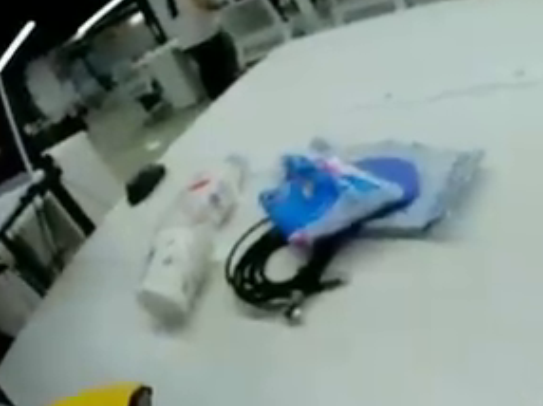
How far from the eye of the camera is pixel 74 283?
585 millimetres

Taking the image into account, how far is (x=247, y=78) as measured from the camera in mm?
1052

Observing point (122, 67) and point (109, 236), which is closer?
point (109, 236)

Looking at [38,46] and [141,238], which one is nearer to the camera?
[141,238]

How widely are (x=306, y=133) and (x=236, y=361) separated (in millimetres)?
373

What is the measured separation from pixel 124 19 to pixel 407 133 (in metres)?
5.049

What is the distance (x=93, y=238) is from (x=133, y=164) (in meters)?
3.148

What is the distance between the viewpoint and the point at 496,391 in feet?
0.621

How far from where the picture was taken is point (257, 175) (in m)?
0.555

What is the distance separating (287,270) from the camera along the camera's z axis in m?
0.371

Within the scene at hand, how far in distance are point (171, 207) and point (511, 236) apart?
1.214ft

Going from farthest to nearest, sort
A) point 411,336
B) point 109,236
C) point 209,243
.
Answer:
point 109,236 > point 209,243 > point 411,336

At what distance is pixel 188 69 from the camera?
400.8cm

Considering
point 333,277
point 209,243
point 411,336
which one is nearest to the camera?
point 411,336

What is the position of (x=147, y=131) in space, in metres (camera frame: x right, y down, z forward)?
(-1.454, -0.807, 4.443)

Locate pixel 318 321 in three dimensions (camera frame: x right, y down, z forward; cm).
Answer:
(3.5, 9.3, 30.5)

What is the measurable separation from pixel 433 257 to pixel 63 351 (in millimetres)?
456

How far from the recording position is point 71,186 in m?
1.918

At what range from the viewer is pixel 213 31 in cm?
315.9

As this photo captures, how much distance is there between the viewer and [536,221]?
0.267m

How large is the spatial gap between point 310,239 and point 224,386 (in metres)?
0.141

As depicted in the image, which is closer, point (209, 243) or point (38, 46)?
point (209, 243)

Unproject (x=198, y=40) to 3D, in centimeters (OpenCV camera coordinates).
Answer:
(-65.9, -136.3, 318.6)
